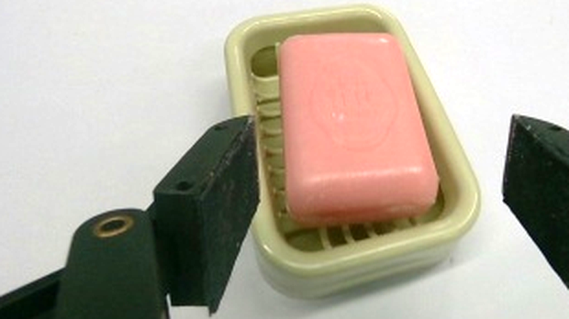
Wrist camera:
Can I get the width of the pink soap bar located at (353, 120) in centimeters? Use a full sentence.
The pink soap bar located at (353, 120) measures 5.3 cm across.
